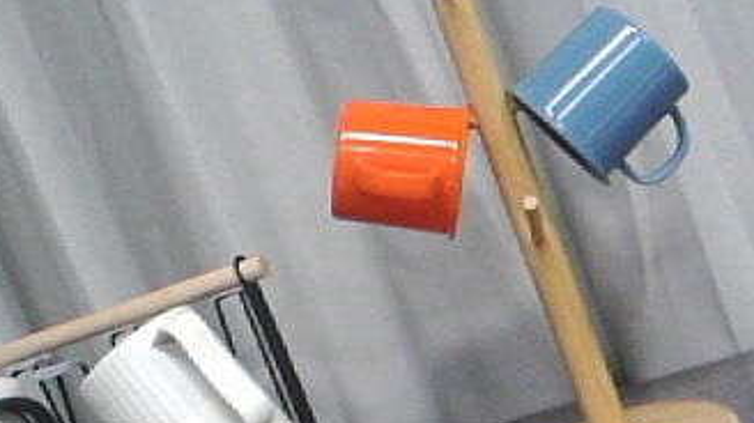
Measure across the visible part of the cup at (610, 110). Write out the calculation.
Actual size ≈ 7.2 cm
Edge pixels: (569, 152), (667, 55)
Size in the image = √((667 − 569)² + (152 − 55)²) = 138 px
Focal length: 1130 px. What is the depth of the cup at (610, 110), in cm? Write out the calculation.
Distance from the camera = focal length × actual size / size in the image = 1130 × 7.2 / 138 = 59.0 cm
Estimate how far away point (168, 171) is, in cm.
83.2
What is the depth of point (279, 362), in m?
0.684
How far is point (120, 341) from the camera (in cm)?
68.3
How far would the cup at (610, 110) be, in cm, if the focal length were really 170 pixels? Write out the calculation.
Distance from the camera = focal length × actual size / size in the image = 170 × 7.2 / 138 = 8.9 cm
